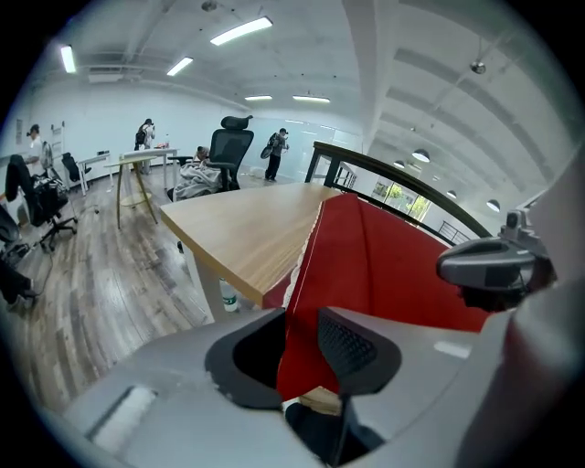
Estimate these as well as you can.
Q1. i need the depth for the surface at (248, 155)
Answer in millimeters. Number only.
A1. 6030

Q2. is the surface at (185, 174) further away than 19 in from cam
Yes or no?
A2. yes

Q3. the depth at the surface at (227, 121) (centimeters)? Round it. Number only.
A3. 104

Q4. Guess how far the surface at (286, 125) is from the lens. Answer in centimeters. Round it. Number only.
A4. 490

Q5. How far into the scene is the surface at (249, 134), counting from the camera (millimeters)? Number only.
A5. 1036

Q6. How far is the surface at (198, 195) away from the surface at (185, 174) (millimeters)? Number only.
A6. 228

